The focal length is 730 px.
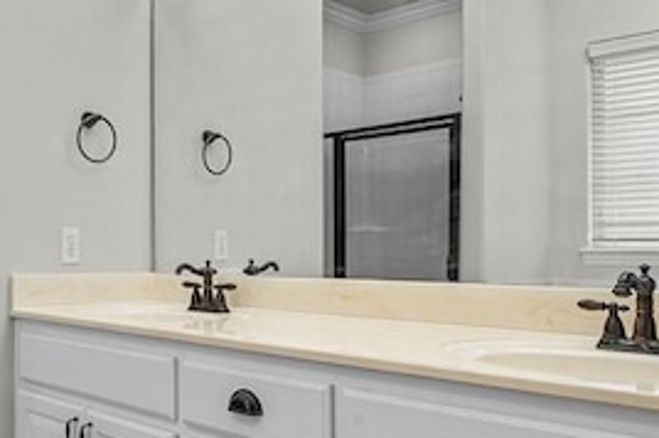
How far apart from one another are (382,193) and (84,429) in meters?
0.97

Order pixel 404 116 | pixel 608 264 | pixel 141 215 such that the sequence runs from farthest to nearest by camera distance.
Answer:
1. pixel 141 215
2. pixel 404 116
3. pixel 608 264

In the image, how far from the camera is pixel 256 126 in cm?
224

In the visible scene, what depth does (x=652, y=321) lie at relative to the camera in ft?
4.86

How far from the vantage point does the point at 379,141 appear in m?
1.99

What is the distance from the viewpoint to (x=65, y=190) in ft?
6.88

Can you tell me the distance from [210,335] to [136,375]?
253mm

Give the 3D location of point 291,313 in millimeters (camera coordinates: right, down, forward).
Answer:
(-118, 267, 2046)

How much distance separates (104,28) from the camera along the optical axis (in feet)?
7.42

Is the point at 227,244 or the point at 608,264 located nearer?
the point at 608,264

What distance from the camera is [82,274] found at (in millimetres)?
2135

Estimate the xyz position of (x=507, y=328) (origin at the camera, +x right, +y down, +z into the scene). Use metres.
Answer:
(0.38, 0.25, 1.72)

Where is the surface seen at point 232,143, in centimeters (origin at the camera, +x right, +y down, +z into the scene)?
(-31, -23, 227)

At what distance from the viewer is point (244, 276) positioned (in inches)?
87.4

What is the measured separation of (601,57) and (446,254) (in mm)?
533

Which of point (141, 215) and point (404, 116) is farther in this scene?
point (141, 215)

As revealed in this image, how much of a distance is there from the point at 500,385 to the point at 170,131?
1.58 meters

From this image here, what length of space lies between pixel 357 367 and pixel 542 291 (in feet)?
2.05

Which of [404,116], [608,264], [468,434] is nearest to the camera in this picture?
[468,434]

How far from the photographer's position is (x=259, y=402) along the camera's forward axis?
1.34 meters

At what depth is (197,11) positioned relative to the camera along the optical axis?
2.32 m

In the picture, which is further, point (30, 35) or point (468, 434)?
point (30, 35)

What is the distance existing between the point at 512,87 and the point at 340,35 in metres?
0.52
